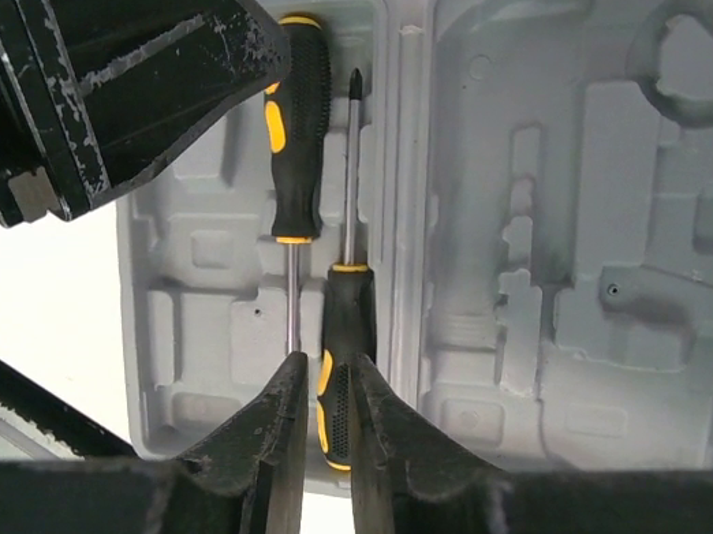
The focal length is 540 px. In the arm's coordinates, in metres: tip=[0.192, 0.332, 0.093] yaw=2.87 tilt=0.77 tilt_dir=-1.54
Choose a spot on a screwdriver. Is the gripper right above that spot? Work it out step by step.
Screwdriver: at (348, 307)
Where the gripper would land: (371, 318)
Offset right in the image ≈ -0.009 m
Offset up in the image ≈ 0.005 m
Image right, in the arm's axes = (cos(yaw), sin(yaw)) = (cos(2.87), sin(2.87)) = (-0.963, 0.268)
Image up, in the arm's axes = (-sin(yaw), cos(yaw)) = (-0.268, -0.963)
Move = offset right × image right + offset up × image up = -0.009 × (-0.963, 0.268) + 0.005 × (-0.268, -0.963) = (0.007, -0.007) m
New position = tip + move = (0.192, 0.332) + (0.007, -0.007) = (0.199, 0.325) m
Distance to move = √(0.007² + (-0.007)²) = 0.010 m
Lined up (within 0.02 m)? 0.010 < 0.02, so yes
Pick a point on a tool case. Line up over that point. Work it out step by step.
Tool case: at (564, 152)
Where the gripper would land: (371, 318)
Offset right in the image ≈ 0.067 m
Offset up in the image ≈ 0.063 m
Image right, in the arm's axes = (cos(yaw), sin(yaw)) = (cos(2.87), sin(2.87)) = (-0.963, 0.268)
Image up, in the arm's axes = (-sin(yaw), cos(yaw)) = (-0.268, -0.963)
Move = offset right × image right + offset up × image up = 0.067 × (-0.963, 0.268) + 0.063 × (-0.268, -0.963) = (-0.081, -0.043) m
New position = tip + move = (0.192, 0.332) + (-0.081, -0.043) = (0.111, 0.289) m
Distance to move = √((-0.081)² + (-0.043)²) = 0.092 m
Lined up before the move (within 0.02 m)? 0.092 ≥ 0.02, so no
